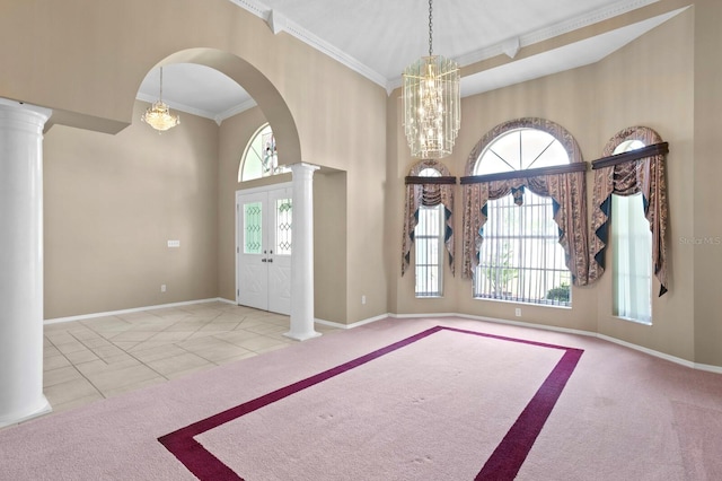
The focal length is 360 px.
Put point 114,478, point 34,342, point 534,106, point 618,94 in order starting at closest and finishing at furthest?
1. point 114,478
2. point 34,342
3. point 618,94
4. point 534,106

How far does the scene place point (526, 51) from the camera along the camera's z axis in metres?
4.80

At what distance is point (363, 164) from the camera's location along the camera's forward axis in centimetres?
565

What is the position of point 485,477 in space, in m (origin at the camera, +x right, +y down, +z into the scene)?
(0.70, 1.33, 2.01)

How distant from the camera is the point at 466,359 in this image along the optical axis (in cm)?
395

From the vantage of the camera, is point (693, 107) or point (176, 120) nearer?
point (693, 107)

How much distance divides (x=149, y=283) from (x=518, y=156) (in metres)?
6.90

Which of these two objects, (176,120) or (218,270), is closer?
(176,120)

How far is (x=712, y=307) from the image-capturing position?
12.0 ft

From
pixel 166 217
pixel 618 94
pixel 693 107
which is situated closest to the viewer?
pixel 693 107

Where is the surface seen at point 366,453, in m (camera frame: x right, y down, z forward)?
(0.03, 1.34, 2.24)

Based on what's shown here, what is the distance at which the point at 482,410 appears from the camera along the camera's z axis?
2787 mm

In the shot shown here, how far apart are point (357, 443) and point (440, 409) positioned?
793 mm

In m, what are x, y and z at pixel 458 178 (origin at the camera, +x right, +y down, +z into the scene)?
(1.65, -1.04, 6.05)

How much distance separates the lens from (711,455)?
2201 mm

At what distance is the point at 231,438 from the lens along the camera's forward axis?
240cm

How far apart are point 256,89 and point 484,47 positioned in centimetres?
321

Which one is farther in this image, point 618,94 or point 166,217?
point 166,217

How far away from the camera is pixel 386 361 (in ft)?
12.7

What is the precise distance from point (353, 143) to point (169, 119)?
2906 millimetres

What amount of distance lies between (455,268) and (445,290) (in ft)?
1.42

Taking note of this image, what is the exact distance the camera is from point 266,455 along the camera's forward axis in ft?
7.29

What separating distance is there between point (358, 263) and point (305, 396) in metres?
2.71
